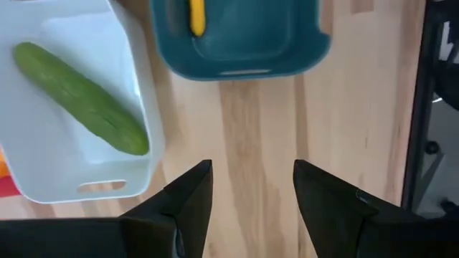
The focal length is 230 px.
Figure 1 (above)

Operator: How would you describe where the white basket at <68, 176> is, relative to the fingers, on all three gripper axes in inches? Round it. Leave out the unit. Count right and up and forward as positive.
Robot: (-8, -4, 6)
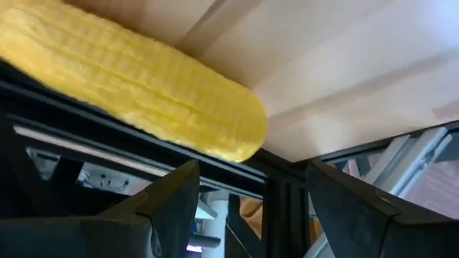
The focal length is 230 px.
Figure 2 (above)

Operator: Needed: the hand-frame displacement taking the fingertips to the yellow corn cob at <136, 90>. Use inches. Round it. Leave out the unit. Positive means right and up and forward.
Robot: (-2, 2, 0)
